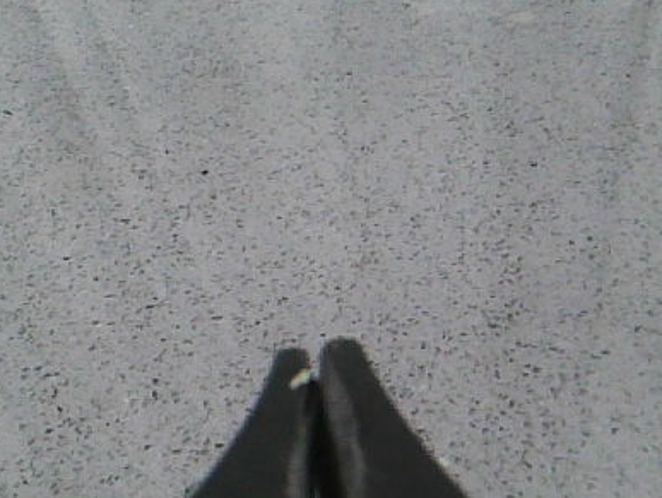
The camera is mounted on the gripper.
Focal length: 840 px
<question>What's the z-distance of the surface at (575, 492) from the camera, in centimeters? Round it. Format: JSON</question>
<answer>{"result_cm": 26}</answer>
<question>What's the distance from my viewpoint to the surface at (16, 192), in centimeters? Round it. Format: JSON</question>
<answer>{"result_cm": 39}</answer>
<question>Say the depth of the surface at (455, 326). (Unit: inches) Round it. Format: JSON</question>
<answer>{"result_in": 12}</answer>
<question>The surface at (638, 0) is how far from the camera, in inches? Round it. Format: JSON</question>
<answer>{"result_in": 18}</answer>
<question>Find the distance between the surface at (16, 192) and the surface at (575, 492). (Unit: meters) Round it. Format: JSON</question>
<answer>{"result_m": 0.27}</answer>
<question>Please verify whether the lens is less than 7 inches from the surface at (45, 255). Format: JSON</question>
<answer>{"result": false}</answer>
